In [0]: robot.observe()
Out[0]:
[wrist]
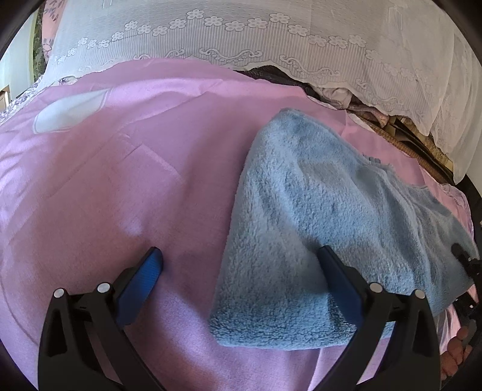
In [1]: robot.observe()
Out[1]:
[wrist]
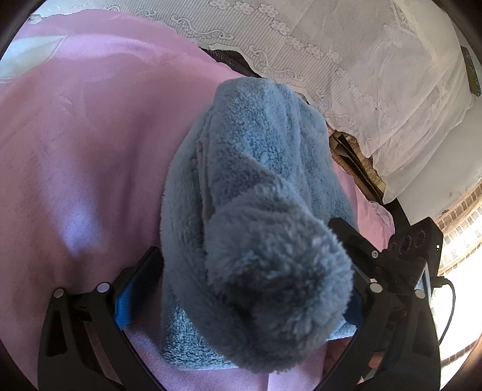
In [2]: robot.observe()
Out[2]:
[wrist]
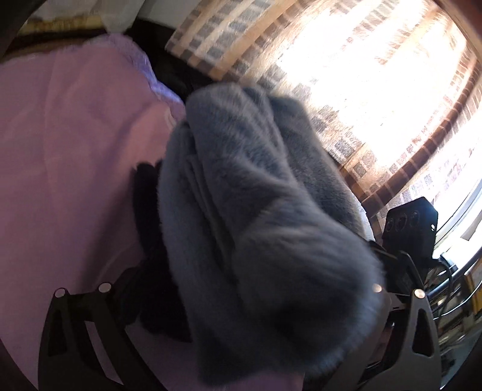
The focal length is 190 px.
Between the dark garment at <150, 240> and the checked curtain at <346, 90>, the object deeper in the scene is the checked curtain.
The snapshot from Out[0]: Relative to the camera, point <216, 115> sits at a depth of 22.5 centimeters.
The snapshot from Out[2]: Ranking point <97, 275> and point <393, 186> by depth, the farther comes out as point <393, 186>.
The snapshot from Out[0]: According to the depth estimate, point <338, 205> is 11.7 centimeters from the camera.
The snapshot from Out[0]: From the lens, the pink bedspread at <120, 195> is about 11.1 centimeters away.
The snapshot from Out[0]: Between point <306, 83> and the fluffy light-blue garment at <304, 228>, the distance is 49.8 centimeters.
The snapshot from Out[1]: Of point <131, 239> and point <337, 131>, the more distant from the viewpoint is point <337, 131>.
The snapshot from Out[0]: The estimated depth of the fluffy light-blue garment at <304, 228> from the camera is 10.7 centimeters.
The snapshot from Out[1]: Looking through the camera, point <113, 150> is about 9.8 centimeters away.
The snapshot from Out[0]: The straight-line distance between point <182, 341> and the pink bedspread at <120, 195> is 10.1 centimeters.
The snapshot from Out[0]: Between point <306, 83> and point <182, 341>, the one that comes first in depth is point <182, 341>.
